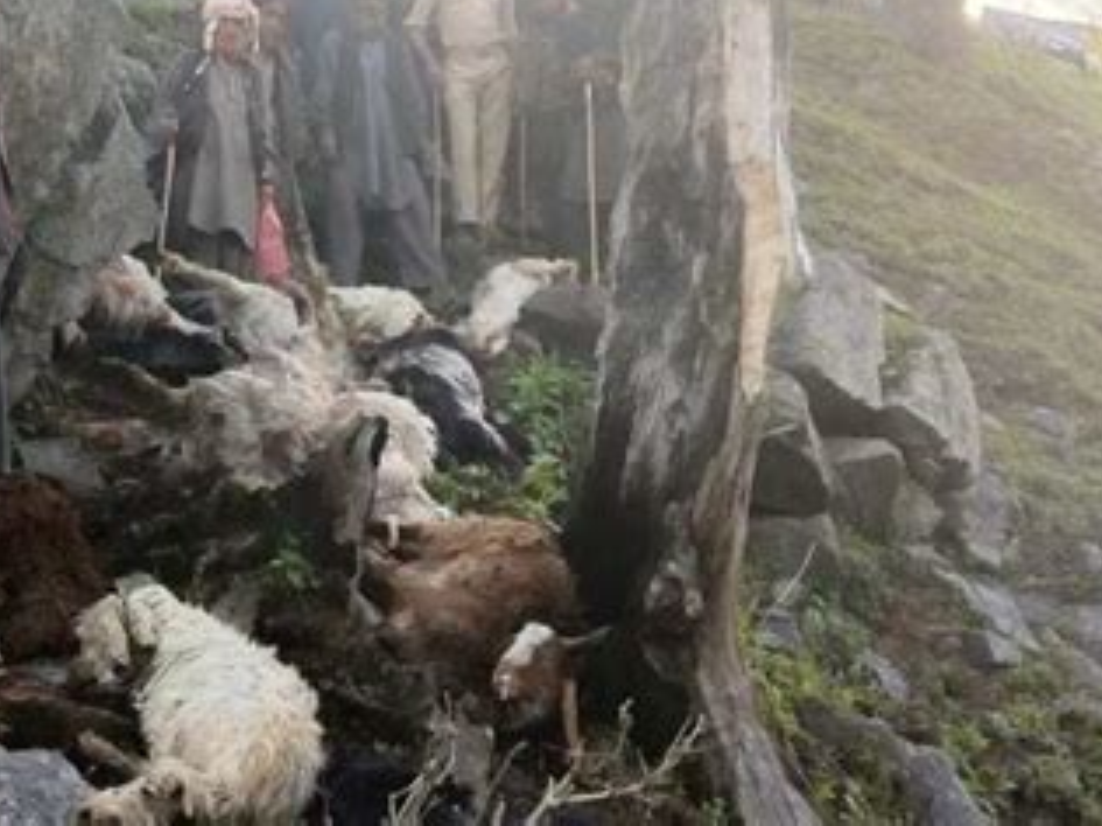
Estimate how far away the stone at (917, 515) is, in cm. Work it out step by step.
Opposite edges: (909, 479), (909, 544)
Physical span: about 32.1 cm
Apparent span = 544 - 479 = 65 px
Focal length: about 1750 px
Distance = focal length * physical span / apparent span = 1750 * 32.1 / 65 = 864.2 cm
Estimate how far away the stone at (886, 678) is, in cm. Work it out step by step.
Opposite edges: (861, 652), (908, 698)
Physical span: about 26.7 cm
Apparent span = sqrt((908 - 861)^2 + (698 - 652)^2) = 66 px
Distance = focal length * physical span / apparent span = 1750 * 26.7 / 66 = 708.0 cm
